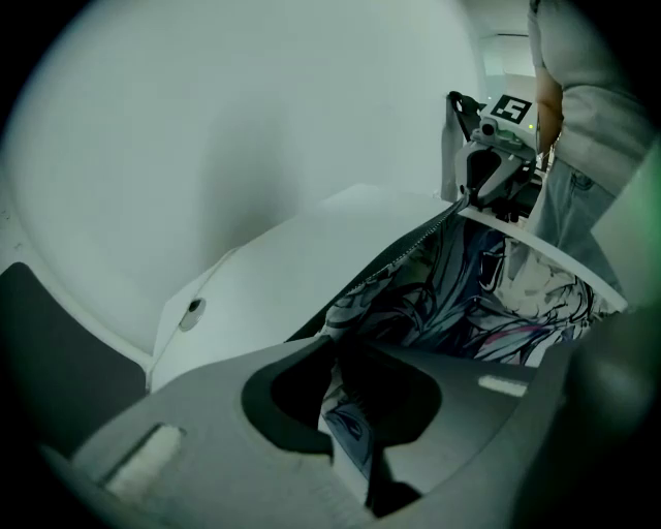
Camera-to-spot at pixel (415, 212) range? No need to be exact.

Approx. 10 inches.

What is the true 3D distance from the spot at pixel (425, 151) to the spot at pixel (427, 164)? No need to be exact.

Approx. 3 inches.

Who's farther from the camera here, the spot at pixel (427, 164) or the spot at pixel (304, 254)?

The spot at pixel (427, 164).

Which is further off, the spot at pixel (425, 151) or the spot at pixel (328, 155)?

The spot at pixel (425, 151).

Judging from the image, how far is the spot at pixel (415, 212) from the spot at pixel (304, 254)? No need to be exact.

Approx. 8 inches.

